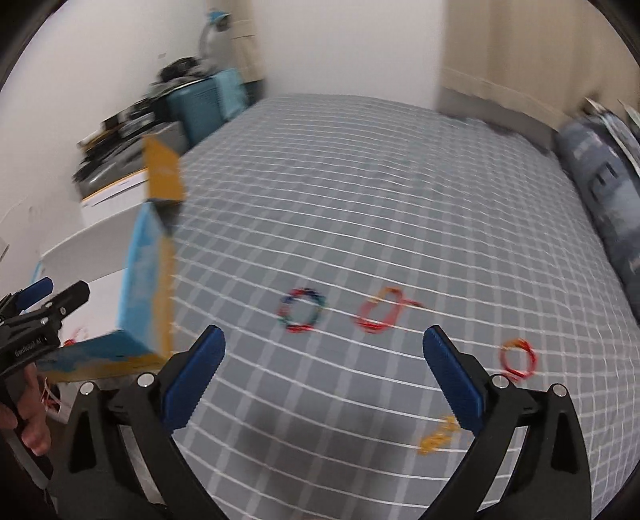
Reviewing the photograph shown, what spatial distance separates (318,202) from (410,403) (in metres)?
0.411

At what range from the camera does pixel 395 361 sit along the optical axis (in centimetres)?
27.9

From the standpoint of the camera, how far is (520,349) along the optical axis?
26.6 centimetres

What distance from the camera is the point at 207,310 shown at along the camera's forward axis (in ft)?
1.085

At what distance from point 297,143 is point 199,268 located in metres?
0.534

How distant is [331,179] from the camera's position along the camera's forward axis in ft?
1.891

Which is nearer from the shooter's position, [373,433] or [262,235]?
[373,433]

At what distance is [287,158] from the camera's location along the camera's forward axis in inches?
26.04

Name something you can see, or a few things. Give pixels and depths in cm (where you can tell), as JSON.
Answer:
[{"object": "bed", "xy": [379, 200], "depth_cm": 51.4}, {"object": "multicolour bracelet", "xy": [301, 311]}, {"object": "red cord bracelet", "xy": [379, 315]}]

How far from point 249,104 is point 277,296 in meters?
1.123

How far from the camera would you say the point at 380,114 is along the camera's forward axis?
82.5 cm

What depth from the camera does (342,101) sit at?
89.5 cm

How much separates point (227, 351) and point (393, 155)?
2.164 feet

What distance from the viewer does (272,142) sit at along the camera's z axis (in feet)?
2.413

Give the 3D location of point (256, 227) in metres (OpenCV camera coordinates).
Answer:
(-0.136, -0.063, 0.457)

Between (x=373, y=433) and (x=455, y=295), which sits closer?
(x=373, y=433)

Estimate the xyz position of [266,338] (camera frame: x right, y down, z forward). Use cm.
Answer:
(-8.0, 10.1, 30.5)

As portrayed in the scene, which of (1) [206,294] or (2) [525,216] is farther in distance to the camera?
(2) [525,216]
